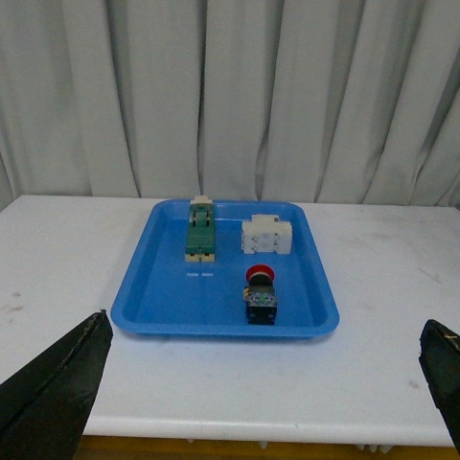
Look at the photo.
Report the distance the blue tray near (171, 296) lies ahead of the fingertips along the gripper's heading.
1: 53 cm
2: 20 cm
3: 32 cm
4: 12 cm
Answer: 3
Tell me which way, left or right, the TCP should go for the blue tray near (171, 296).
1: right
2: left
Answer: 2
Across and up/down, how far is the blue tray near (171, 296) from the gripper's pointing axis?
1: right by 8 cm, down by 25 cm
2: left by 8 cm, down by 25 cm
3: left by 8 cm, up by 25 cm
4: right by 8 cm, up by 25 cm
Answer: 2
